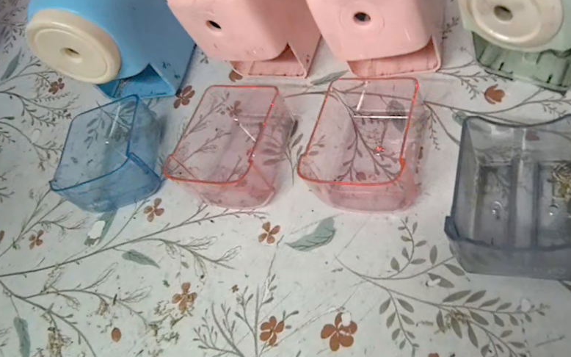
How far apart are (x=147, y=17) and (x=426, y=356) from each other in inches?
10.07

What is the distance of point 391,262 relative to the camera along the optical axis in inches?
9.35

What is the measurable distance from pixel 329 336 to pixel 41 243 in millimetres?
211

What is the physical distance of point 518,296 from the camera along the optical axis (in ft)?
0.660

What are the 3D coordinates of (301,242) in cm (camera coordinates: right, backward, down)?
(1.1, -26.7, 3.1)

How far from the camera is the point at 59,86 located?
1.421 ft

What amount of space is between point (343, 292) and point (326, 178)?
0.063 meters

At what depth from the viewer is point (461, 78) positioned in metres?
0.266

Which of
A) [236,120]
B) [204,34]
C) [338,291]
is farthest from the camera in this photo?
[236,120]

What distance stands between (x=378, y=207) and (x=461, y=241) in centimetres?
6.5

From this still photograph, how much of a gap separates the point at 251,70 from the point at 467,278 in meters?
0.197

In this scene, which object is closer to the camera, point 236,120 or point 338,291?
point 338,291

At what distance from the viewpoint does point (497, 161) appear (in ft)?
0.762

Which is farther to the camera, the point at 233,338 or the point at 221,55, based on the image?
the point at 221,55

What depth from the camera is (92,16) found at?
0.310 metres

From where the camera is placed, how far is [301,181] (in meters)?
0.286

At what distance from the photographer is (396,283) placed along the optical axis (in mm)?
231

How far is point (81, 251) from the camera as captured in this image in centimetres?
33.7

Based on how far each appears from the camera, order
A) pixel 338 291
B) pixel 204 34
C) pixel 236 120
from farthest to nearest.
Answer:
1. pixel 236 120
2. pixel 204 34
3. pixel 338 291

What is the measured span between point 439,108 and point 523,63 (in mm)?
50

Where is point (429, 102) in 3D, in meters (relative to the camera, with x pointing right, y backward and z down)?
(0.083, -0.269, -0.040)

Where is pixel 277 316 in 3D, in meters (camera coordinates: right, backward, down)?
(-0.001, -0.254, 0.064)
